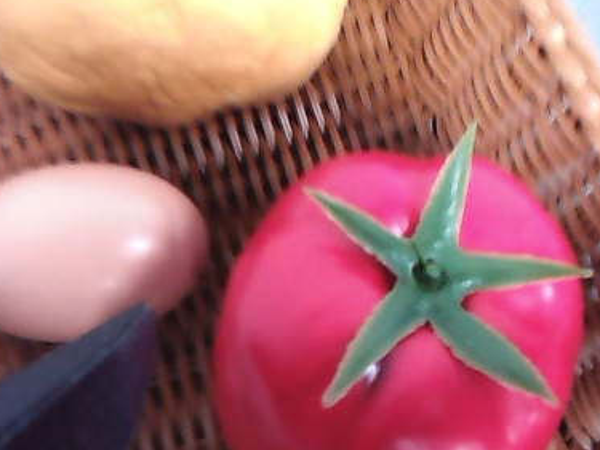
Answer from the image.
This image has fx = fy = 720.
Looking down the gripper's axis, the fingertips are behind the lemon at x=149, y=0 by 7.0 cm.
The lateral and vertical move bringing the gripper in line with the lemon at x=149, y=0 is 6.3 cm left and 4.2 cm up.
The egg at x=69, y=249 lies to the gripper's left.
